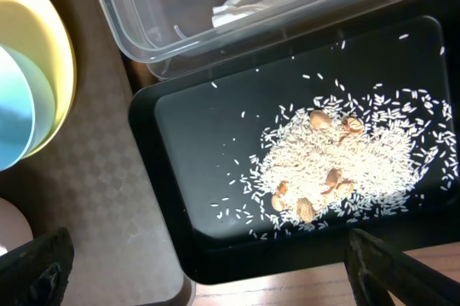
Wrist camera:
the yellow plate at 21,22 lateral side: Left
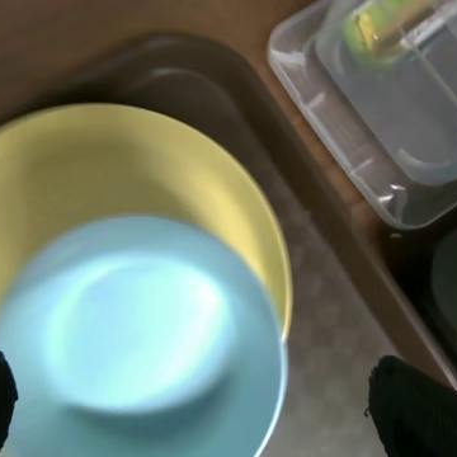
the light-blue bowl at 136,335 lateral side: Left
